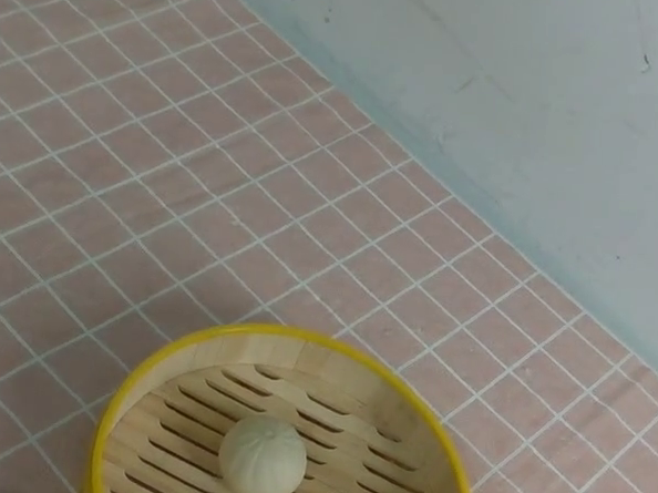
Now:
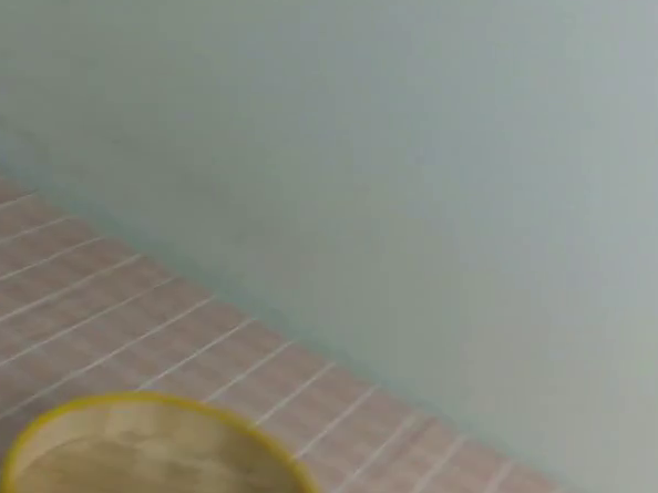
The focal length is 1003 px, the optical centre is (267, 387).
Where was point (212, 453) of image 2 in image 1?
[357, 406]
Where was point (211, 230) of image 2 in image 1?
[414, 81]
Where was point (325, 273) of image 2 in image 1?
[548, 167]
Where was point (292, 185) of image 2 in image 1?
[529, 47]
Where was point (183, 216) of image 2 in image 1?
[384, 55]
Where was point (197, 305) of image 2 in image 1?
[383, 171]
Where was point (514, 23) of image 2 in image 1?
out of view
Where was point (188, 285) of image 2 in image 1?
[377, 140]
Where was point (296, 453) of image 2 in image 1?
[461, 405]
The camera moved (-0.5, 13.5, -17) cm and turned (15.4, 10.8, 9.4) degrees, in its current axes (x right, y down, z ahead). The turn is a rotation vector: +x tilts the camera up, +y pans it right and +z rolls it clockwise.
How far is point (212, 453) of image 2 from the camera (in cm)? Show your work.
In image 1: (357, 406)
Lens distortion: small
Without the rotation = (357, 406) rotated by (-15.4, -10.8, -9.4) degrees = (192, 684)
Parallax in y = 684 - 453 = 231 px
Pixels from centre = 684 - 387 = 297 px
Depth = (focal length * move down - pixels from centre * move ahead) / parallax = (1003 * 13.5 - 297 * (-17)) / 231 = (13540.5 - (-5049)) / 231 = 18589.5 / 231 = 80.5 cm
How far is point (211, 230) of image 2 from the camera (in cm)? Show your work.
In image 1: (414, 81)
Lens distortion: small
Without the rotation = (414, 81) rotated by (-15.4, -10.8, -9.4) degrees = (194, 357)
Parallax in y = 357 - 230 = 127 px
Pixels from centre = 357 - 387 = -30 px
Depth = (focal length * move down - pixels from centre * move ahead) / parallax = (1003 * 13.5 - (-30) * (-17)) / 127 = (13540.5 - 510) / 127 = 13030.5 / 127 = 102.6 cm
